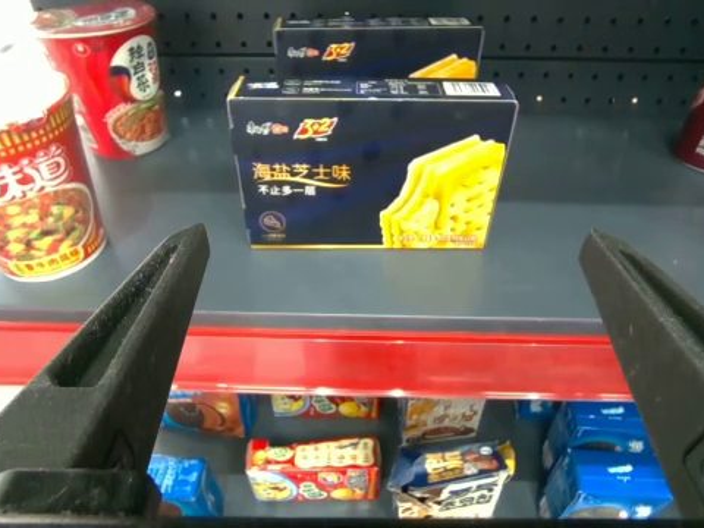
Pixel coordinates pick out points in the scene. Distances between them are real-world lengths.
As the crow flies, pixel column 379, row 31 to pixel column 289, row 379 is 27.6 centimeters.
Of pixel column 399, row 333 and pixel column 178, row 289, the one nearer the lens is pixel column 178, row 289.
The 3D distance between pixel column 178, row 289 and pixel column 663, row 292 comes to 10.6 centimeters.
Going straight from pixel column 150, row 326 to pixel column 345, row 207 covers 21.6 centimeters.
